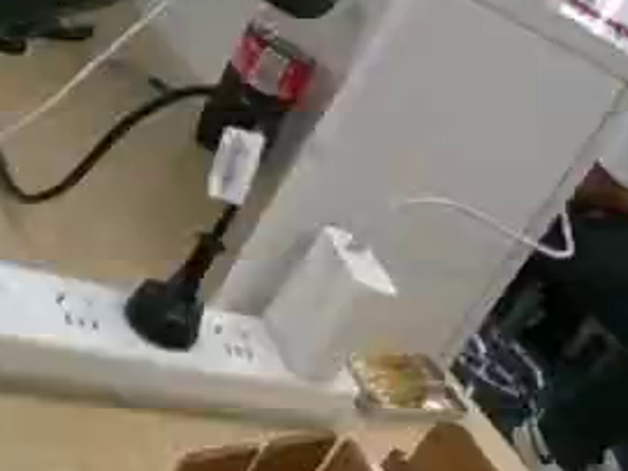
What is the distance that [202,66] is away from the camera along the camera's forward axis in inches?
34.82

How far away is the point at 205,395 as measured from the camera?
1.539ft

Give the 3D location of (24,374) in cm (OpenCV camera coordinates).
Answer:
(-11.2, 5.5, 41.6)

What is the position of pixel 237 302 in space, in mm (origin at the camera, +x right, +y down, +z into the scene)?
(-39, 35, 546)

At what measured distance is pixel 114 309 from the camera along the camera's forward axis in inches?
18.37

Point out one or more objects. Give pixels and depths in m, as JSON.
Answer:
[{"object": "white power strip", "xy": [77, 328], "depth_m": 0.438}]

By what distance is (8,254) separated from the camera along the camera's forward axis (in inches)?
19.31

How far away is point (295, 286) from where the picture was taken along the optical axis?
54.1 cm

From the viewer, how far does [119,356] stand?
439 mm

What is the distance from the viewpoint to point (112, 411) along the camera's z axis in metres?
0.439

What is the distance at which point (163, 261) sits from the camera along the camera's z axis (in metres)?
0.579
